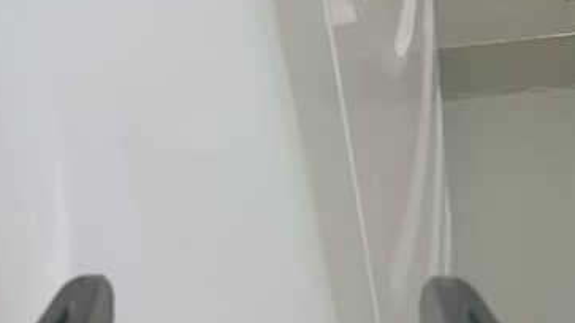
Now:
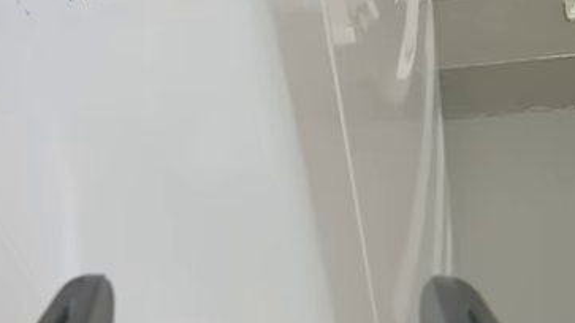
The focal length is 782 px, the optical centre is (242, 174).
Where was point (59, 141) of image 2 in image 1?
[44, 100]
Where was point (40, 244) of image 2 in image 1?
[27, 212]
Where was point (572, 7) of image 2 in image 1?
out of view
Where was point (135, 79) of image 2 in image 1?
[121, 33]
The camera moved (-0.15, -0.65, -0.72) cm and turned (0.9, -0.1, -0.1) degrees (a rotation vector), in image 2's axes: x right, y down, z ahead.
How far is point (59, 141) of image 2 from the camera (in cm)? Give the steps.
Match in image 1: (44, 100)
Lens distortion: small
With the camera's turn undone = (44, 100) rotated by (-0.9, 0.1, 0.1) degrees = (46, 112)
Disparity in y = 112 - 141 = -29 px
Pixels from centre = 112 - 174 = -62 px
Depth = (focal length · move down - pixels from centre · move ahead) / disparity = (782 · (-0.65) - (-62) · (-0.72)) / (-29) = (-508.3 - 44.64) / (-29) = -552.94 / (-29) = 19.1 cm
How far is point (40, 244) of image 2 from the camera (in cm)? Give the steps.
Match in image 1: (27, 212)
Lens distortion: small
With the camera's turn undone = (27, 212) rotated by (-0.9, 0.1, 0.1) degrees = (28, 224)
Disparity in y = 224 - 244 = -20 px
Pixels from centre = 224 - 174 = 50 px
Depth = (focal length · move down - pixels from centre · move ahead) / disparity = (782 · (-0.65) - 50 · (-0.72)) / (-20) = (-508.3 - (-36)) / (-20) = -472.3 / (-20) = 23.6 cm
